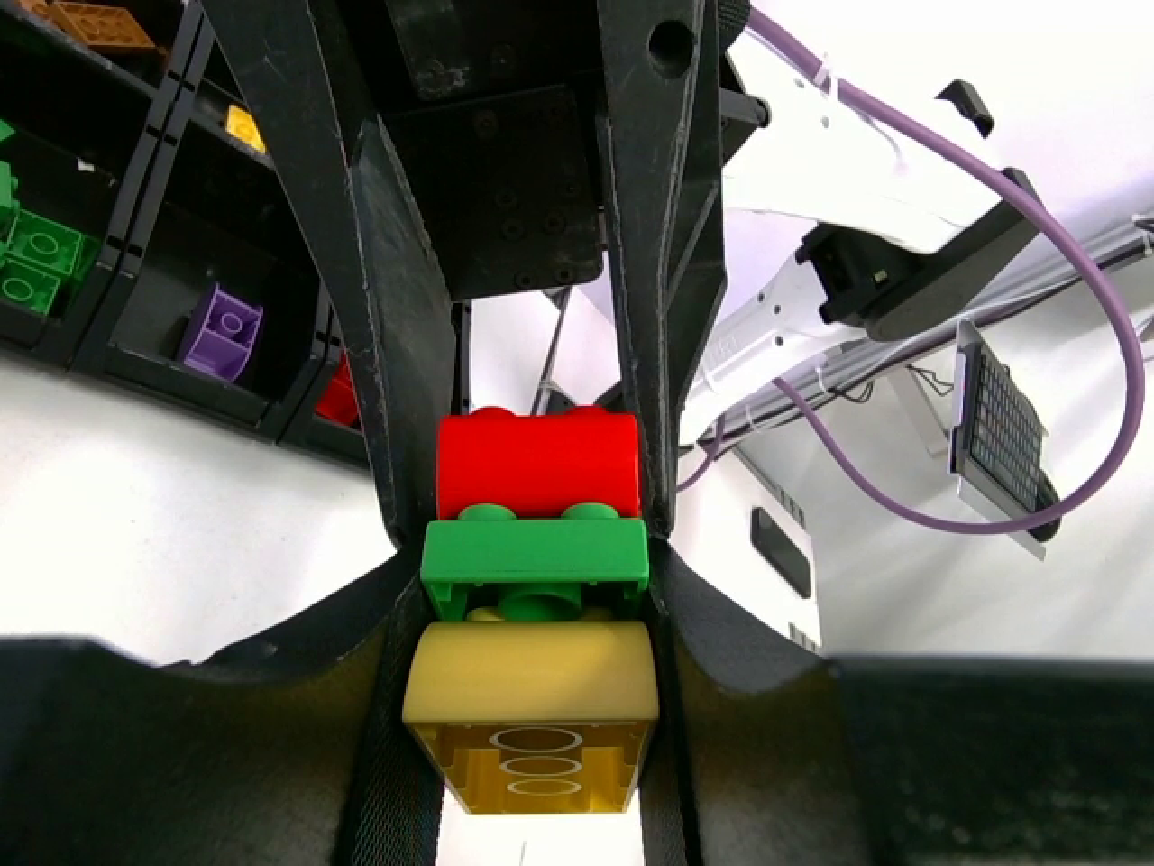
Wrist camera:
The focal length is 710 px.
### If the items were listed from top to bottom as they appear in the image, would the yellow lego located at (531, 713) come after the purple lego located at (222, 329)?
yes

### Suppose a toss meant for the purple lego located at (222, 329) hit the green lego located at (538, 563) instead. Did it go wide to the left or right of the target, as seen by the camera?
right

### Turned a quarter turn clockwise, would the purple lego located at (222, 329) sit above the green lego located at (538, 563) in the picture?
yes

### To touch the yellow lego located at (531, 713), would the camera have to travel farther than the purple lego located at (222, 329) is from it?
no

